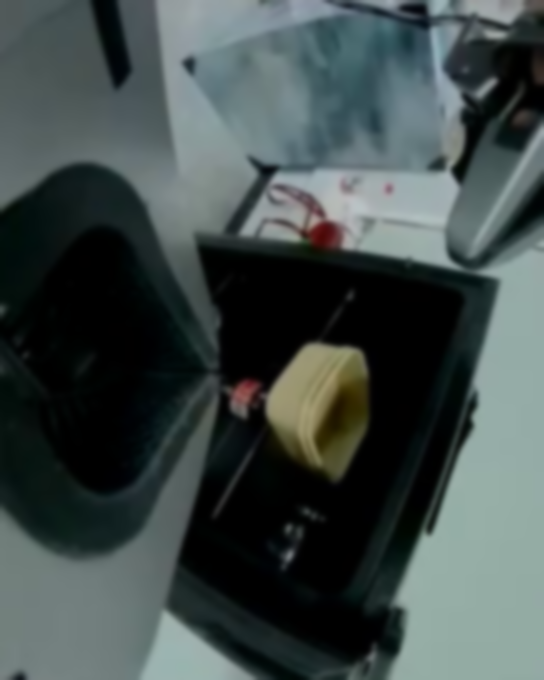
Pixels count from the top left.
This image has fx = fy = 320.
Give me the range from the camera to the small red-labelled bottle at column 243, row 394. 478 millimeters.
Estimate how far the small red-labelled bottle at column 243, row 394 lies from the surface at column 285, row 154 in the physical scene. 1065 millimeters.
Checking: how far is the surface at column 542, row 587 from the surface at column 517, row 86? 1090 millimeters.
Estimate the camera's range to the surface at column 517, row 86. 117 millimeters.
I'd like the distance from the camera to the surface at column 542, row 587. 516 millimeters.
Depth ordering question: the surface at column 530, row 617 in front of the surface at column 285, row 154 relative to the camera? Yes.
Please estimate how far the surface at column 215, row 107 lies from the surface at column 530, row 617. 1962 millimeters.
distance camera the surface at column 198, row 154 1138 millimeters.
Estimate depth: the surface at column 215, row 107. 1106 millimeters.
